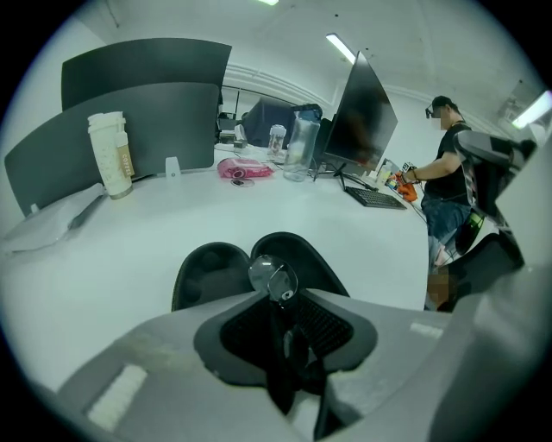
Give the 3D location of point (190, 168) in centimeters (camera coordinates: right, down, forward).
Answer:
(-26.4, -16.4, 32.0)

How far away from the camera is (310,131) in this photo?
341 mm

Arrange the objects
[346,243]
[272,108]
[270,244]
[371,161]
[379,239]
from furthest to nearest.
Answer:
[272,108], [371,161], [379,239], [346,243], [270,244]

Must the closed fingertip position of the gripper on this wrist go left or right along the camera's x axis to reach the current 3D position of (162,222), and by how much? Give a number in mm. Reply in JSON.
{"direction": "left", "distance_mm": 207}

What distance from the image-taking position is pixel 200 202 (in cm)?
23.9

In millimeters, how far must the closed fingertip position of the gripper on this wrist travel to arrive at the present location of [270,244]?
56

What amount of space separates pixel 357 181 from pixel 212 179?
0.698 metres

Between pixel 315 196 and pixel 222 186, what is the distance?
0.260 m

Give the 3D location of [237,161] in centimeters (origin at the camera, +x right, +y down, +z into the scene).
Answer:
(-13.1, -19.3, 36.8)

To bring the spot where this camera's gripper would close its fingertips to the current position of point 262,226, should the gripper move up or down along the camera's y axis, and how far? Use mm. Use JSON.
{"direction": "up", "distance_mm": 50}

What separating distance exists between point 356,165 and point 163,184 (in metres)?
0.716

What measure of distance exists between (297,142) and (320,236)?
30.9cm

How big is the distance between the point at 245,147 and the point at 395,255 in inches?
31.17

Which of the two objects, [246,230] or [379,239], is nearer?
[246,230]

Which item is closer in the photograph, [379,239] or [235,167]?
[379,239]

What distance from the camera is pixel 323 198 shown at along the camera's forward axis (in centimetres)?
36.9

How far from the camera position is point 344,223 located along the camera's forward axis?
289 mm

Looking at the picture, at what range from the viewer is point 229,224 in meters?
0.209

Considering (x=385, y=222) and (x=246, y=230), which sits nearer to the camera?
(x=246, y=230)

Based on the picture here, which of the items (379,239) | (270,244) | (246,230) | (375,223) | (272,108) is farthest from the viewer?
(272,108)

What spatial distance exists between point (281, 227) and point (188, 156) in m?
0.334

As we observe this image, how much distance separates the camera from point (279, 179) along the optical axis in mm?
422

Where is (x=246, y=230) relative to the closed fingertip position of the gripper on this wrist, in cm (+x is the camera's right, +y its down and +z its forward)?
(-6.3, -4.3, 9.6)

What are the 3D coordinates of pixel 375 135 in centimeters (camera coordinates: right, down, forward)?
(43.5, -40.8, 44.4)

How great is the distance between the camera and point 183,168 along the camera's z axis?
30.8 centimetres

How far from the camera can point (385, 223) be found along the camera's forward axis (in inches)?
13.53

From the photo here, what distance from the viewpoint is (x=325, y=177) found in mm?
575
